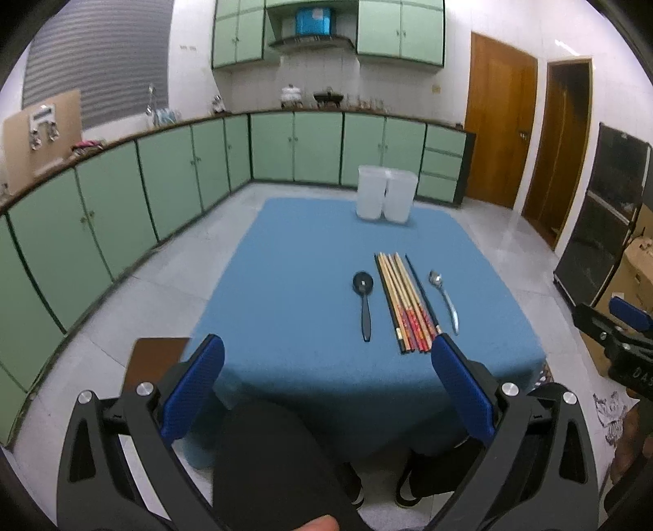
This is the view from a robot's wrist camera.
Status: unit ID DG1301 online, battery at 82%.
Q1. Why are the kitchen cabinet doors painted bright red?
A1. They aren't red; they're light green.

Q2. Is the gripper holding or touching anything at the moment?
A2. No, nothing.

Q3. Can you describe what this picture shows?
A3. A kitchen with green cabinets and a blue-covered table holding two spoons, a row of chopsticks and a white two-part container, with black gripper jaws in the foreground.

Q4. Estimate how far from the lens the blue-clothed table at (294, 286) is. Use cm. Return JSON.
A4. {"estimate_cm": 43}

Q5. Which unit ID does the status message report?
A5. The reported unit ID is DG1301.

